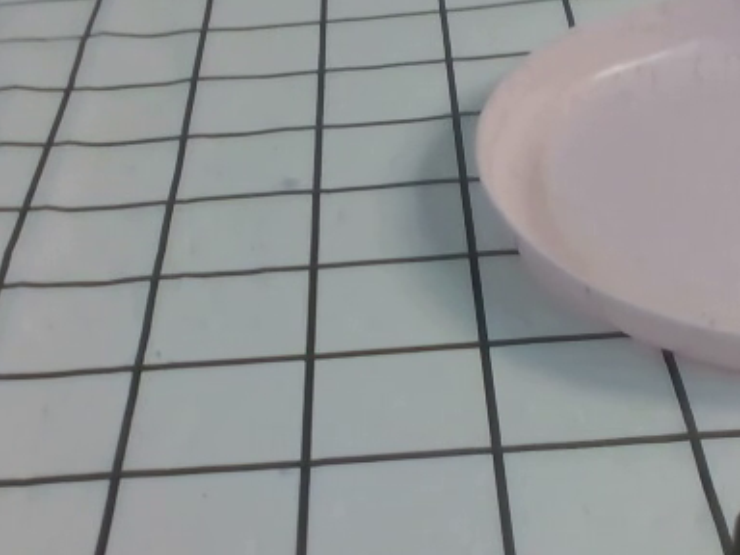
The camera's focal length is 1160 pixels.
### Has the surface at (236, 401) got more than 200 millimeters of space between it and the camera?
Yep.

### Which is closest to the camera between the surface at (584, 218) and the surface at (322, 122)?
The surface at (584, 218), I think.

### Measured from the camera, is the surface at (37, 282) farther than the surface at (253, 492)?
Yep.

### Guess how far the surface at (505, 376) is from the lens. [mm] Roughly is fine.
I'd say 309 millimeters.

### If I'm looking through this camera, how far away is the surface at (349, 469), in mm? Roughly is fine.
Maybe 289 millimeters.

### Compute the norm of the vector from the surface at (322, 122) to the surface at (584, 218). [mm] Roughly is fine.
Approximately 110 millimeters.

